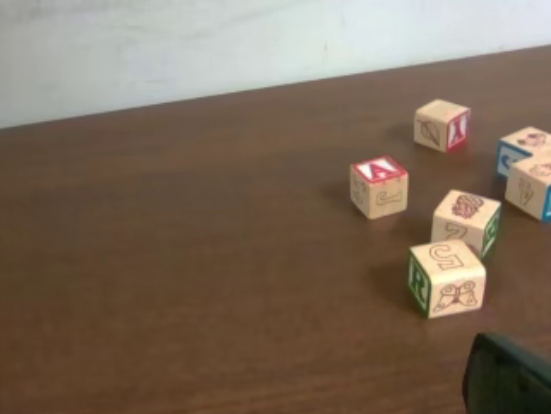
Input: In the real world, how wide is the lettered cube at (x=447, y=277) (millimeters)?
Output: 41 mm
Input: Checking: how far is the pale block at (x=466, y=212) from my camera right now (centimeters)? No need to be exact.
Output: 34 cm
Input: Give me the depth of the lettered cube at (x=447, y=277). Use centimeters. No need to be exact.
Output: 30 cm
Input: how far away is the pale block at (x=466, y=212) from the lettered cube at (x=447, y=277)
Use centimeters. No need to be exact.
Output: 6 cm
